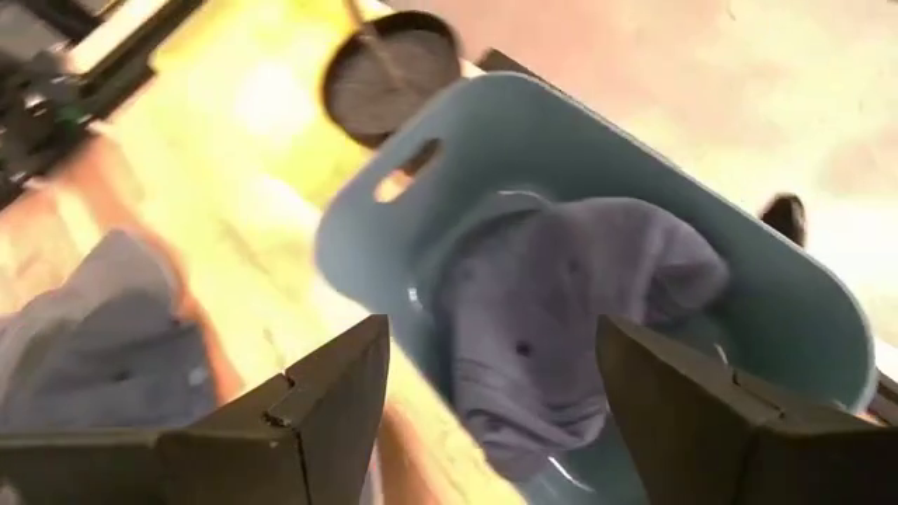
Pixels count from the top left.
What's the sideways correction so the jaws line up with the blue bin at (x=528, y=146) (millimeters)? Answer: Should be 41 mm right.
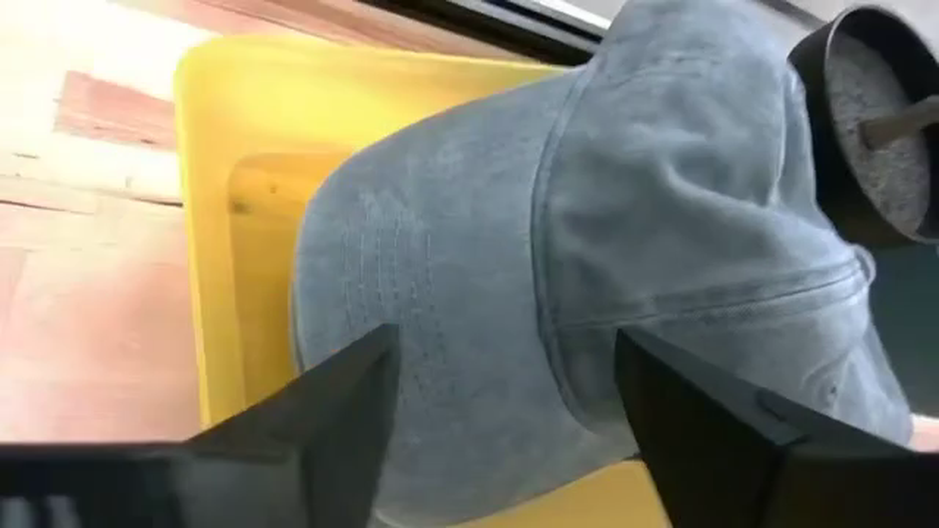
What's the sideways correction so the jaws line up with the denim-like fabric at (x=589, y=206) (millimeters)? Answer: Should be 18 mm right.
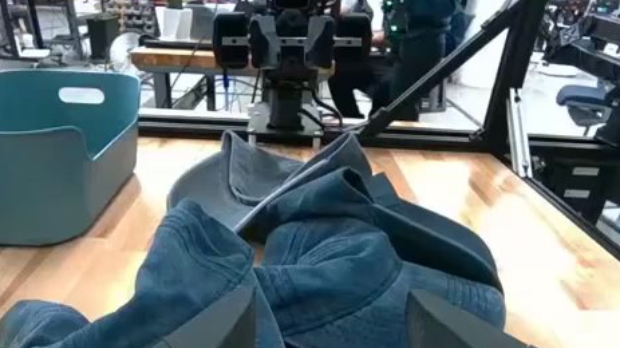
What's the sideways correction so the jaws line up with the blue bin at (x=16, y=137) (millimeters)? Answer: Should be 244 mm left.
